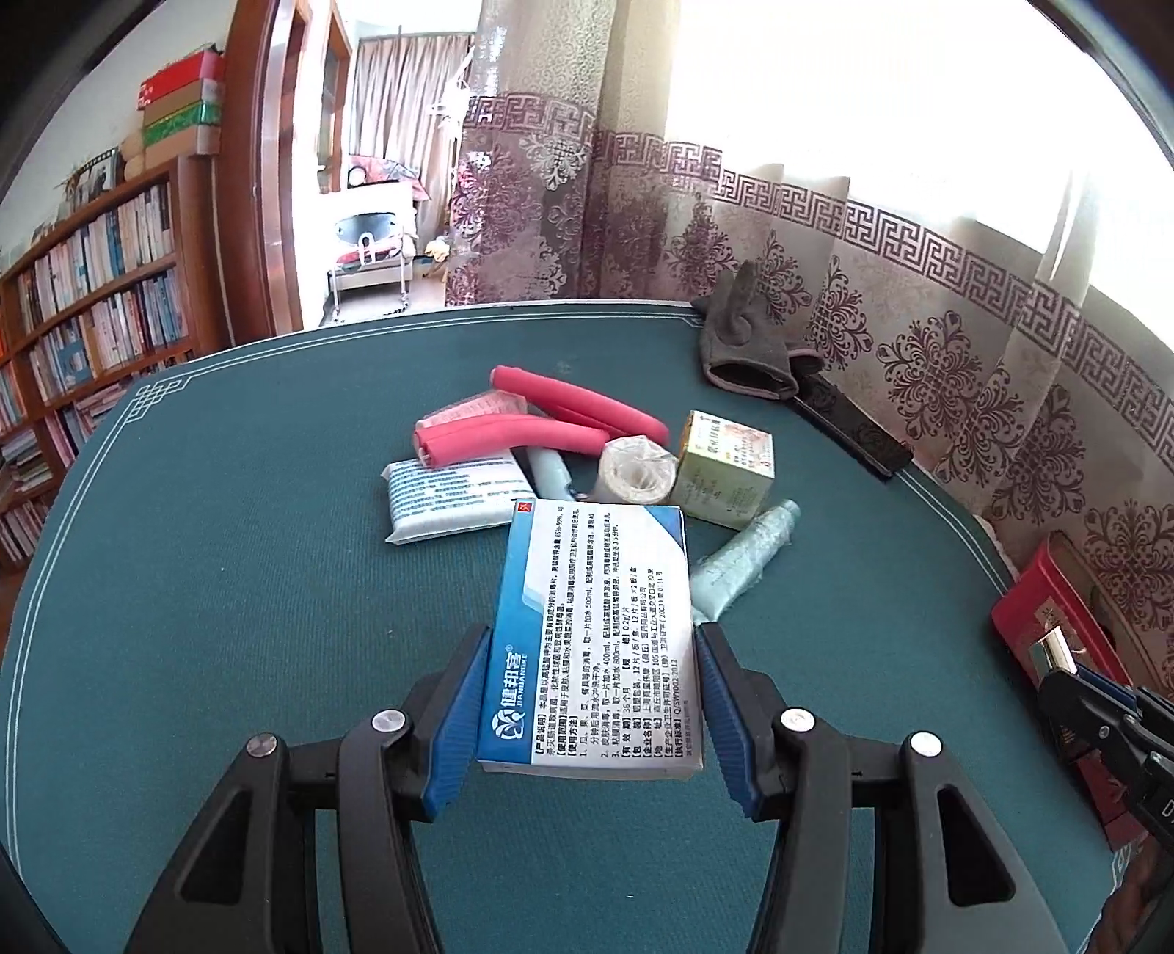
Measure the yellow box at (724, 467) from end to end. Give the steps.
Actual size ≈ 6.0 cm
Edge pixels: (707, 521), (738, 424)
Size in the image = sqrt((738 - 707)^2 + (521 - 424)^2) = 102 px
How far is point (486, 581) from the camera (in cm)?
21.1
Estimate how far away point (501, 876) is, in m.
0.119
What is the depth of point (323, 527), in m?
0.217
